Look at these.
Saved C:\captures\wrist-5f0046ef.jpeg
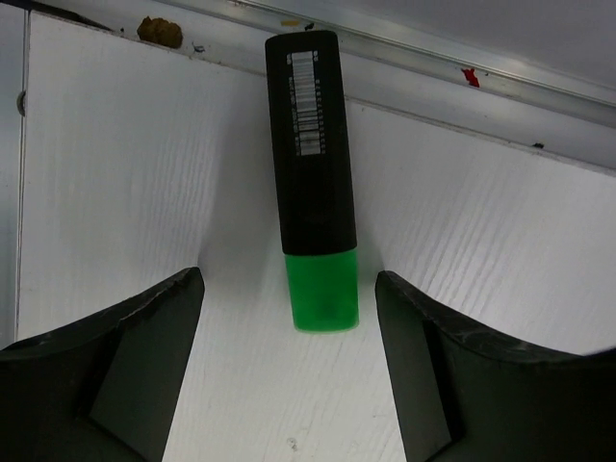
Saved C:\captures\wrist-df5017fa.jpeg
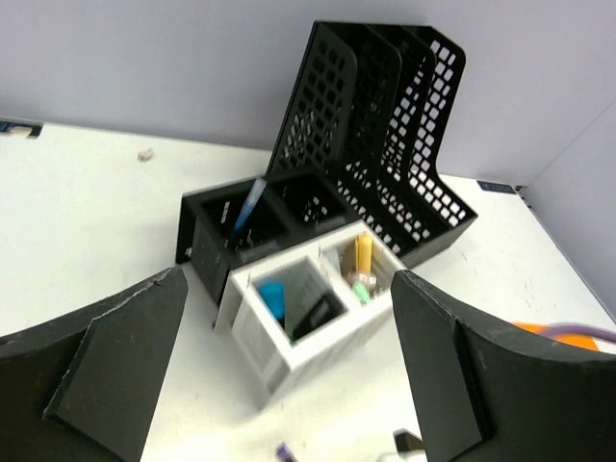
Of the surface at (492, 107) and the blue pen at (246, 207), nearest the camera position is the blue pen at (246, 207).
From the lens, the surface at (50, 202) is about 20in away.
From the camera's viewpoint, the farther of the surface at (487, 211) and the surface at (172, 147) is the surface at (487, 211).
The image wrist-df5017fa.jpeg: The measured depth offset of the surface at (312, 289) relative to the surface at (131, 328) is 12in.
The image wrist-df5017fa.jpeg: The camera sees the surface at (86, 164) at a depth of 22in.
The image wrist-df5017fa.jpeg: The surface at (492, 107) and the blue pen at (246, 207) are 23in apart.
